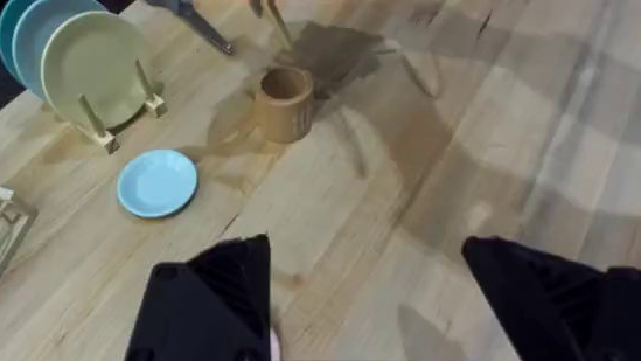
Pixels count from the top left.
(1) I'd like to know the width of the light-blue plate. Give it in inches. Just the number.
Solution: 3.2
(2) What's the camera depth reading for the light-blue plate (inches)? Just the number.
Solution: 16.9
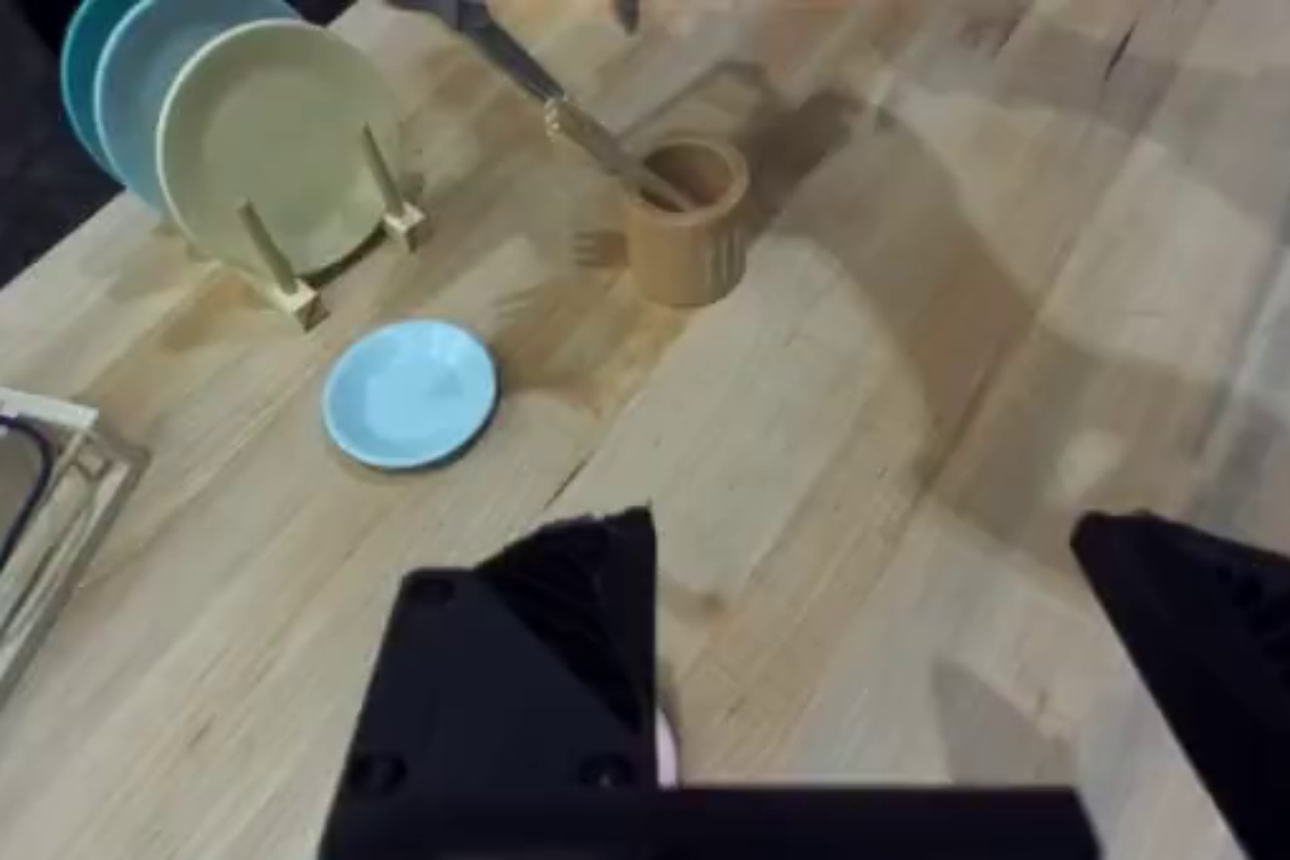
(3) I'd like to know the width of the blue plate. Give it in inches. Just the number.
Solution: 3.2
(4) What's the camera depth reading for the blue plate (inches)? Just the number.
Solution: 16.9
